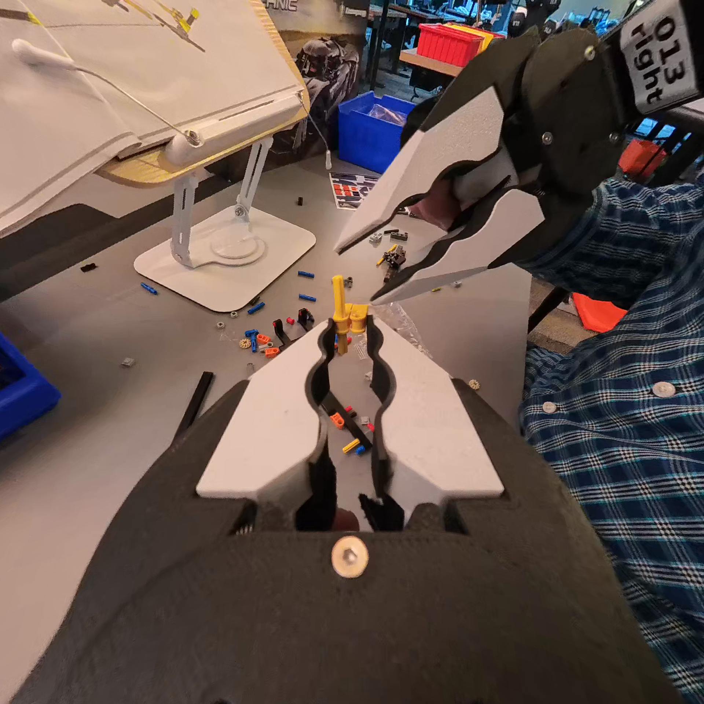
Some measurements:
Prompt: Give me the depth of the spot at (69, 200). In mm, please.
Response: About 452 millimeters from the camera.

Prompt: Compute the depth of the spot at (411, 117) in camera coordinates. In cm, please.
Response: Close to 17.4 centimeters.

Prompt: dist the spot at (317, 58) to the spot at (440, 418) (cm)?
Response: 74.7 centimeters

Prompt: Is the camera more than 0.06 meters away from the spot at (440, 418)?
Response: yes

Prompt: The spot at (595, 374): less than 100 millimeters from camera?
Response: no

